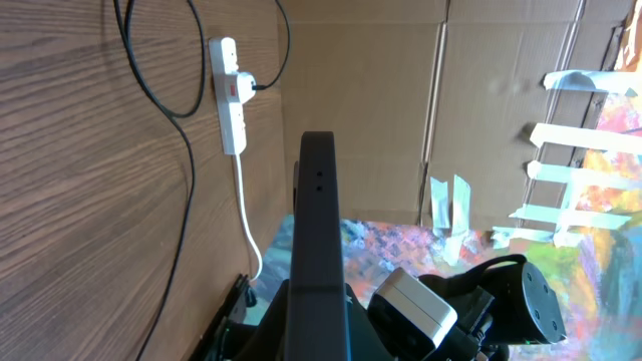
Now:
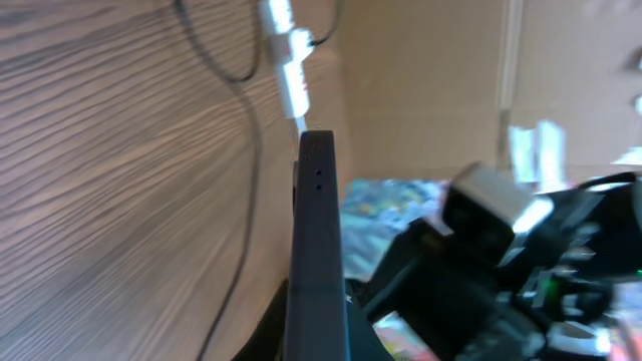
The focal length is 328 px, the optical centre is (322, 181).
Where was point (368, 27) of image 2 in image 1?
[311, 74]
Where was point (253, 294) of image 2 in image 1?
[172, 337]
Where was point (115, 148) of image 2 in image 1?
[34, 183]
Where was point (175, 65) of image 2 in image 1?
[113, 99]
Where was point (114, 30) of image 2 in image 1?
[51, 61]
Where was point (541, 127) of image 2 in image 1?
[455, 180]
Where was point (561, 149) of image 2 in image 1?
[470, 201]
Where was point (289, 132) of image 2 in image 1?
[226, 169]
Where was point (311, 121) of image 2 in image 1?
[246, 159]
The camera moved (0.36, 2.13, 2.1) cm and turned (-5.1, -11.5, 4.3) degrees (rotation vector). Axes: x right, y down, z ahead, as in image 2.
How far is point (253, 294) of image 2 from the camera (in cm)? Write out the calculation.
Same point in image 1: (172, 337)
Lens distortion: small
With the camera's turn undone = (172, 337) rotated by (5.1, 11.5, -4.3) degrees = (259, 301)
Shift in y = 301 - 294 = 7 px, too small to triangulate
Depth ≈ 51.6 cm
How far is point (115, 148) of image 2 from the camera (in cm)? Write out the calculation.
Same point in image 1: (34, 183)
Lens distortion: small
With the camera's turn undone = (34, 183) rotated by (5.1, 11.5, -4.3) degrees = (134, 172)
Shift in y = 172 - 148 = 24 px
Pixels from centre = 172 - 181 = -9 px
Depth = (focal length · move down - pixels from centre · move ahead) / shift = (328 · 2.13 - (-9) · 2.1) / 24 = (698.64 - (-18.9)) / 24 = 717.54 / 24 = 29.9 cm
